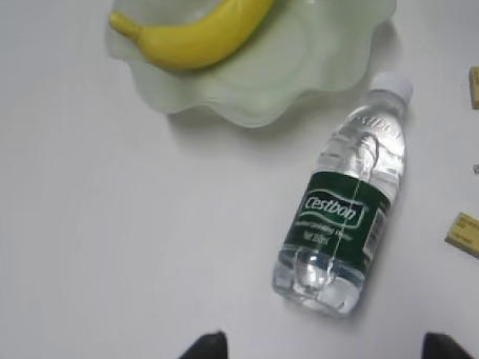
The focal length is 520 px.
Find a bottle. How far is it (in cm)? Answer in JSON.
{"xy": [342, 208], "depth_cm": 32.4}
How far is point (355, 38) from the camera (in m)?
0.405
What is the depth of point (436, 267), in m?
0.364
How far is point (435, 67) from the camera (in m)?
0.421
